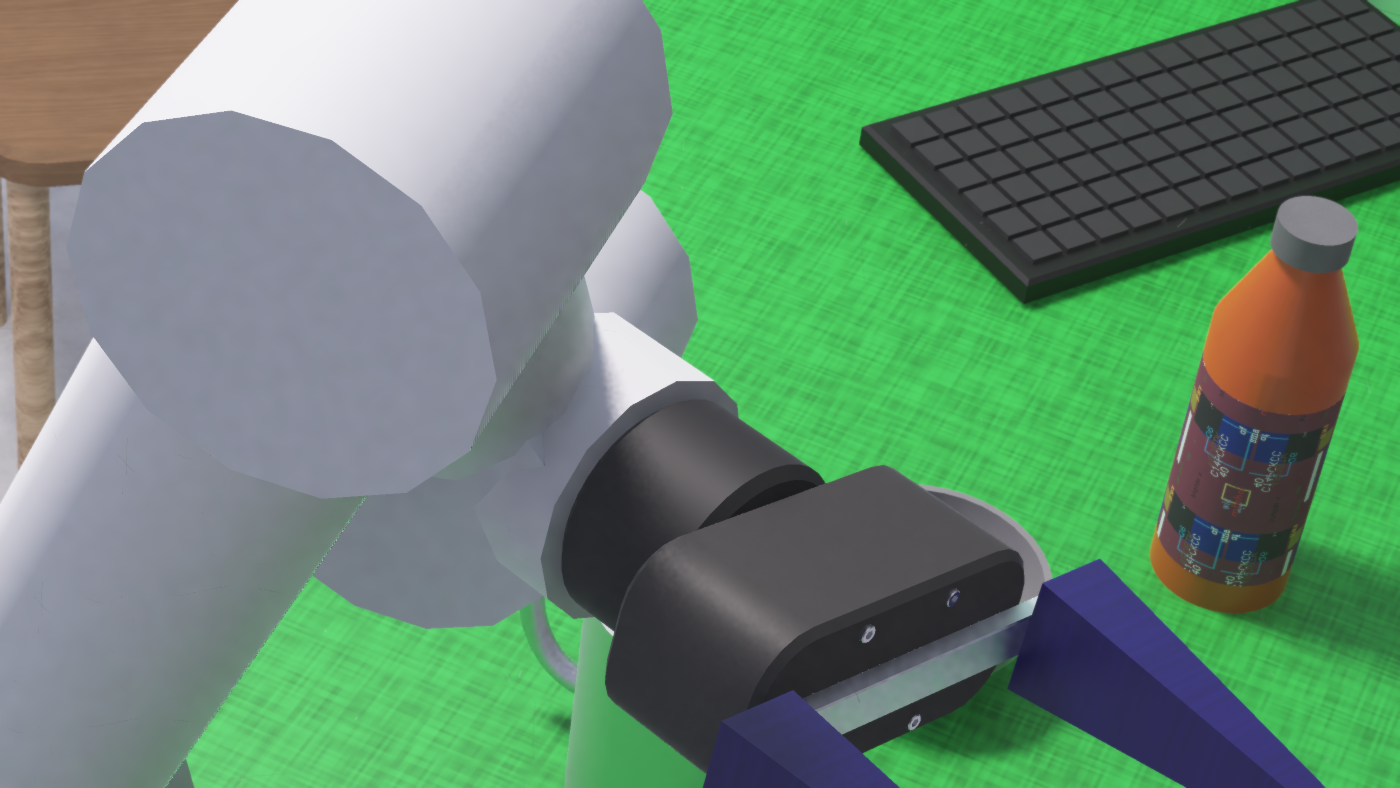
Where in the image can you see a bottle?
(1261,417)

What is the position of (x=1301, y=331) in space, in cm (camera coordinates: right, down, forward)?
(22.4, -2.3, 119.5)

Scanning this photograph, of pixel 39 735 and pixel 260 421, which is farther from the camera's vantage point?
pixel 39 735

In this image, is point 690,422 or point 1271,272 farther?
point 1271,272

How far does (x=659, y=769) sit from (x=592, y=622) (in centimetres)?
5.7

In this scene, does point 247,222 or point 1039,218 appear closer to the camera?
point 247,222

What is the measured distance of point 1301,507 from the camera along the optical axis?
125.2 centimetres

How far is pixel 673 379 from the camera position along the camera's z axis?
850 mm

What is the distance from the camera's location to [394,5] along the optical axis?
2.206 feet

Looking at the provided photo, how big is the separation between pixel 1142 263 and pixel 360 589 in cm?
63.5

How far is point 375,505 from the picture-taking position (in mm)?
871

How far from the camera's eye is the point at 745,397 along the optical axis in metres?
1.349

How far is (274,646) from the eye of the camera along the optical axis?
120.8cm

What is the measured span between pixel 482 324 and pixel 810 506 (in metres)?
0.201

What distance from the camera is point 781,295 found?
1.404 metres

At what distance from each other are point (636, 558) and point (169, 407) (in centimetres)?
17.0

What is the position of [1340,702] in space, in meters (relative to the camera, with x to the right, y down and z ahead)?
(0.249, 0.120, 1.247)

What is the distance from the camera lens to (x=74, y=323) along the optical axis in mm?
2671
